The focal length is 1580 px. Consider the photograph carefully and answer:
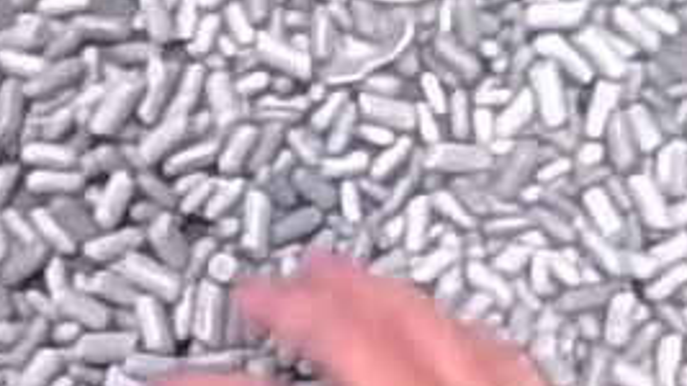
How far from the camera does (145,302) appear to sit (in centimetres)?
50.7

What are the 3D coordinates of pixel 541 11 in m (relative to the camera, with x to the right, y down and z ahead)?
(0.065, -0.060, 0.517)

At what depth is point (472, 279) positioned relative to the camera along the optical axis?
50.7cm

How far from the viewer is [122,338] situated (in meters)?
0.502

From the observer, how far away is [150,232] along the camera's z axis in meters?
0.509

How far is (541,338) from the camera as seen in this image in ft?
1.656

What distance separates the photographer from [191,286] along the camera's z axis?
0.508m

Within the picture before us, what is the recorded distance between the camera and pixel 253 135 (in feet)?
1.670

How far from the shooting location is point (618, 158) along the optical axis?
1.680 feet

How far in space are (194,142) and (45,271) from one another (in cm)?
6.3

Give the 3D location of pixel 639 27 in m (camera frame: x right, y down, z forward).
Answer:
(0.099, -0.055, 0.525)

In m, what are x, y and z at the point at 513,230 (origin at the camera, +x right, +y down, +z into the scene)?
(0.055, 0.012, 0.515)

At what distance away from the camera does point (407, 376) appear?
372 millimetres
